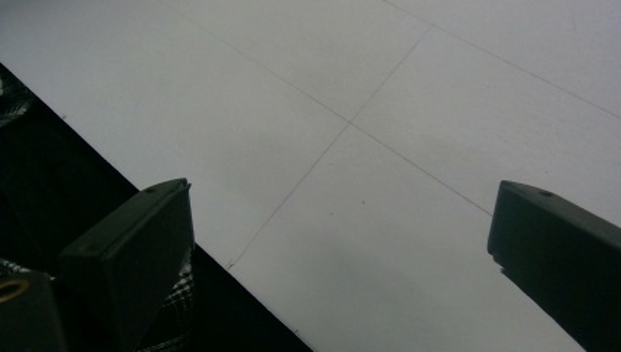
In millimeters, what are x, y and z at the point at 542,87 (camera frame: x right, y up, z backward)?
(141, 53, -191)

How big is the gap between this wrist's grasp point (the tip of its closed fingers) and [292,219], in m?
0.070

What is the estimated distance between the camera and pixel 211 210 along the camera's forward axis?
0.600 ft

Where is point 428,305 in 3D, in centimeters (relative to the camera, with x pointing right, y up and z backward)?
(5.9, -6.4, -15.7)

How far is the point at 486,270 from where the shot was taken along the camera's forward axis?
6.30 inches

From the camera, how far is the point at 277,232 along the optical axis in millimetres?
175

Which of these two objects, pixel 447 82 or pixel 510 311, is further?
pixel 447 82

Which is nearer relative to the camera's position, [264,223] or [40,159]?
[264,223]

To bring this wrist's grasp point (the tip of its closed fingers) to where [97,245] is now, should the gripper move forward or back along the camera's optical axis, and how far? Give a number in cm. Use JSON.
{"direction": "back", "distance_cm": 5.3}

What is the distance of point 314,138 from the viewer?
0.631 feet

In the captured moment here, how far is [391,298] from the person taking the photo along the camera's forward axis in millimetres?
159

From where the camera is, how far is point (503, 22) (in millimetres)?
209

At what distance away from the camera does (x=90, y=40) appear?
23.3 cm

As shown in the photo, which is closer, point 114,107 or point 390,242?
point 390,242

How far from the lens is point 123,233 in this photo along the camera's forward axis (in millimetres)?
63

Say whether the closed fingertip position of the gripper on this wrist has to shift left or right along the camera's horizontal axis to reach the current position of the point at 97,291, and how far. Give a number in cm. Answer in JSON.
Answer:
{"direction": "left", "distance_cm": 4.7}

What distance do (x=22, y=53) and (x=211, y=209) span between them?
196mm

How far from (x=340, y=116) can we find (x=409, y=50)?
0.216ft

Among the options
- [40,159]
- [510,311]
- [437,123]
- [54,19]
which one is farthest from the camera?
[54,19]

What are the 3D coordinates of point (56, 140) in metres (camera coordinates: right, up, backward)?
(-0.169, 0.024, -0.210)

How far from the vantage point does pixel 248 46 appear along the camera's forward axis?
0.220m

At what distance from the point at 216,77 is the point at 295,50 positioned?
0.056 metres

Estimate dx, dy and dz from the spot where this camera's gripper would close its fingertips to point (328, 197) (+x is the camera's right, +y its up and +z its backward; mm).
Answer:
(2, -6, -67)

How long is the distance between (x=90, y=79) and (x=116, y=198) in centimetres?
9.2

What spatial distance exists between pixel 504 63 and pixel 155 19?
0.799 feet

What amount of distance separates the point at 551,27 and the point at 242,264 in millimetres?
244

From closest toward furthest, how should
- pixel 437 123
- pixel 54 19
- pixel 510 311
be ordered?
pixel 510 311 < pixel 437 123 < pixel 54 19
